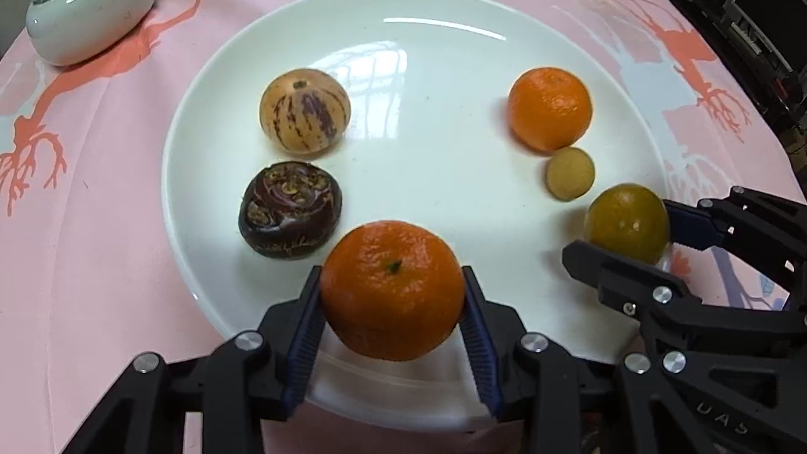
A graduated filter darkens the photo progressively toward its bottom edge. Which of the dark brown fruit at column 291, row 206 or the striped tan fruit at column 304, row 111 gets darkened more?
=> the dark brown fruit
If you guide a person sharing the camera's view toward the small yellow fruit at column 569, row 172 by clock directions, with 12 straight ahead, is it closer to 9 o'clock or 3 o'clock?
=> 3 o'clock
